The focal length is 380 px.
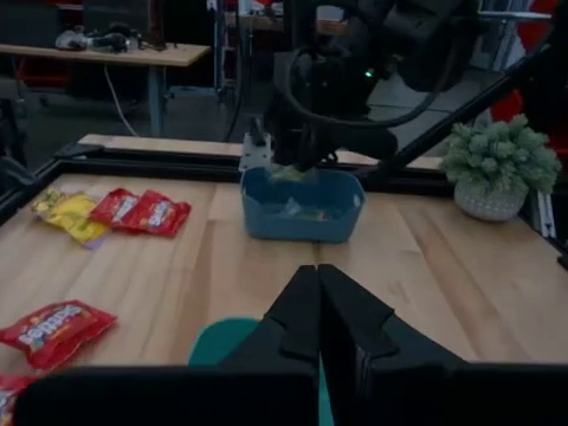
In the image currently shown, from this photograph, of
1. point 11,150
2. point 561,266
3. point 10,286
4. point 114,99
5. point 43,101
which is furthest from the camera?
point 43,101

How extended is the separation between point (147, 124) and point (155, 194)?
8.488 ft

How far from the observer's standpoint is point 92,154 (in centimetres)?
62.9

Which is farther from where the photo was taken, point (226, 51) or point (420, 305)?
point (226, 51)

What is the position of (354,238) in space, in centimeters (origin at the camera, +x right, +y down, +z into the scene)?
(9.2, 3.3, 50.3)

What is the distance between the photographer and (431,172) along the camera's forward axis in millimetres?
663

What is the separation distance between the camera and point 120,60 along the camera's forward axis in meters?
2.087

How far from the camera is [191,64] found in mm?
2176

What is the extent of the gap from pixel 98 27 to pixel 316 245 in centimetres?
255.7

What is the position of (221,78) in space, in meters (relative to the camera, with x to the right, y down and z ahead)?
(-0.549, -1.182, 3.373)

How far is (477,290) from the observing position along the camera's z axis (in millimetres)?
428

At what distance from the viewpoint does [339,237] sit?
47.6cm

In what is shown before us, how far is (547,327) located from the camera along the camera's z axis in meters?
0.386

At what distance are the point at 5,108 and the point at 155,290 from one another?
87.23 inches

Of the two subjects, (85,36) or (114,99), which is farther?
(114,99)

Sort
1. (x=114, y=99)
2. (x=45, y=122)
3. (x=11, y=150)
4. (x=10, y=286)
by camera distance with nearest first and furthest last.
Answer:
(x=10, y=286)
(x=11, y=150)
(x=114, y=99)
(x=45, y=122)

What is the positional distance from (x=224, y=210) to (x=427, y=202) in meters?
0.319

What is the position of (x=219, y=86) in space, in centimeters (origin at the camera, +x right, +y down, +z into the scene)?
(-57.4, -111.9, 340.1)

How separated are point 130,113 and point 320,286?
3.162m

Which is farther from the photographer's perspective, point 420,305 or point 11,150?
point 11,150

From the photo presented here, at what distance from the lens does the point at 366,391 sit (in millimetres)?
62

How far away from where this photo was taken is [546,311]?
0.407m

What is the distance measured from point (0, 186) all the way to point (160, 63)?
3.625 ft
